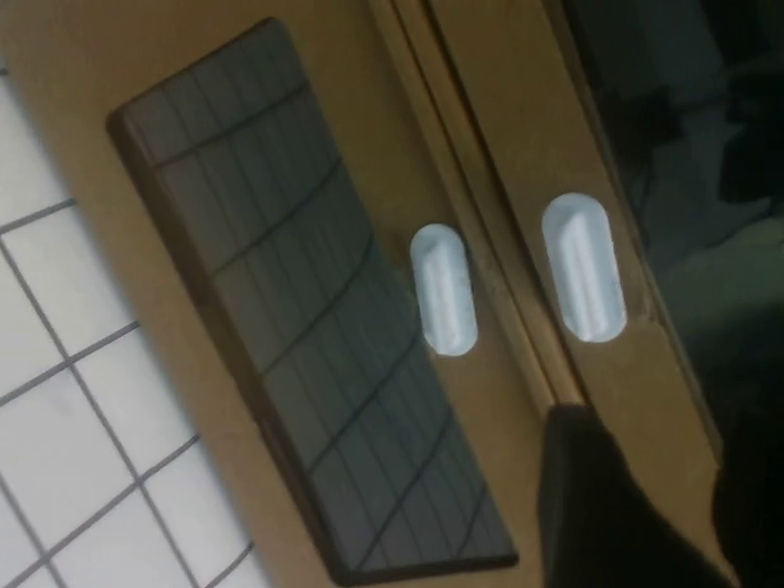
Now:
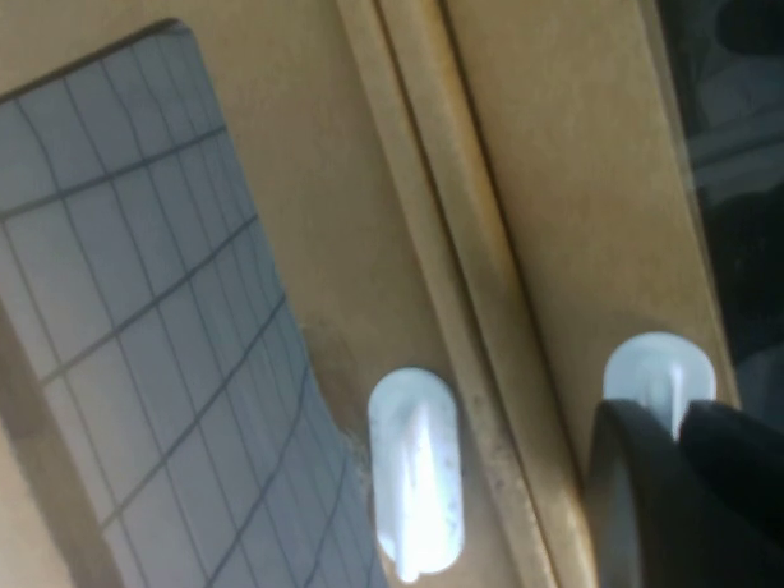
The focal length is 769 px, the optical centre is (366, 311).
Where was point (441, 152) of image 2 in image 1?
[438, 85]
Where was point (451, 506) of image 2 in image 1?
[467, 309]
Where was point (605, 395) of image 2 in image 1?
[548, 224]
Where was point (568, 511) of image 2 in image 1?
[536, 304]
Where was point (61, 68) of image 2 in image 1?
[209, 57]
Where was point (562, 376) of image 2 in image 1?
[524, 217]
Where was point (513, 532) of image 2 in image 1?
[505, 321]
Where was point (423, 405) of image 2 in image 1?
[442, 245]
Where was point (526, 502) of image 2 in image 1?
[510, 299]
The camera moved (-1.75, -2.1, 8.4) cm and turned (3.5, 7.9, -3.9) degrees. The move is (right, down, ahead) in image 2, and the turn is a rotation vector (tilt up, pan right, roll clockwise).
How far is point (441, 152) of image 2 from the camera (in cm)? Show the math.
Match in image 1: (438, 85)
Lens distortion: small
With the camera's turn undone = (438, 85) rotated by (-3.5, -7.9, 3.9) degrees = (345, 138)
Disparity in x = 345 - 441 = -96 px
Pixels from centre = 345 - 366 = -21 px
Depth = (focal length · move right - pixels from centre · move ahead) / disparity = (769 · (-1.75) - (-21) · 8.4) / (-96) = (-1345.75 - (-176.4)) / (-96) = -1169.35 / (-96) = 12.2 cm
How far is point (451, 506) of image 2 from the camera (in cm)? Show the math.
Match in image 1: (467, 309)
Lens distortion: small
With the camera's turn undone = (467, 309) rotated by (-3.5, -7.9, 3.9) degrees = (359, 359)
Disparity in y = 359 - 506 = -147 px
Pixels from centre = 359 - 311 = 48 px
Depth = (focal length · move down - pixels from centre · move ahead) / disparity = (769 · (-2.1) - 48 · 8.4) / (-147) = (-1614.9 - 403.2) / (-147) = -2018.1 / (-147) = 13.7 cm
